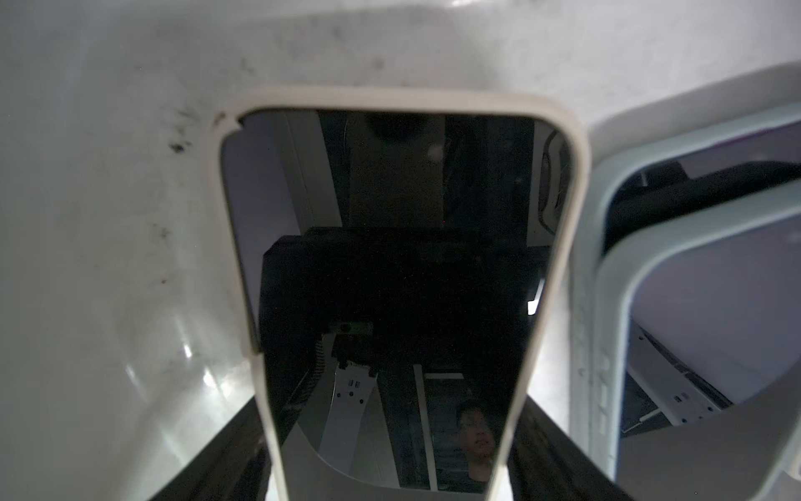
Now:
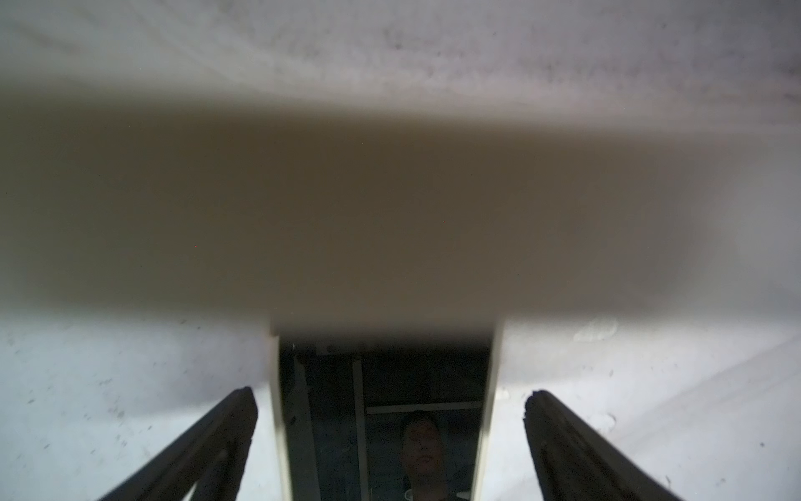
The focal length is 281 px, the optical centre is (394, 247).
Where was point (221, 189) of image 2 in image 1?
out of view
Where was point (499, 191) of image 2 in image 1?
out of view
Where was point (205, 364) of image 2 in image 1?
out of view
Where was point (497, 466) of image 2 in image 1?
out of view
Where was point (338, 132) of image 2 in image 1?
out of view
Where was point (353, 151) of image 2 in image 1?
out of view
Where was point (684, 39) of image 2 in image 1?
out of view
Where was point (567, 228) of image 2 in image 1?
out of view
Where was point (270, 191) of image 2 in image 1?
out of view
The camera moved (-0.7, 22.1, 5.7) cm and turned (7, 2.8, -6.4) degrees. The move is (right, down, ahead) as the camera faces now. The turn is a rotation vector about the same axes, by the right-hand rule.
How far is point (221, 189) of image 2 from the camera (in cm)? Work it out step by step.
Match in image 1: out of view, so can't triangulate
Depth by eye ≈ 8.3 cm
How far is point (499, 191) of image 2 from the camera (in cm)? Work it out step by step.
Match in image 1: out of view, so can't triangulate
Depth by eye ≈ 8.9 cm
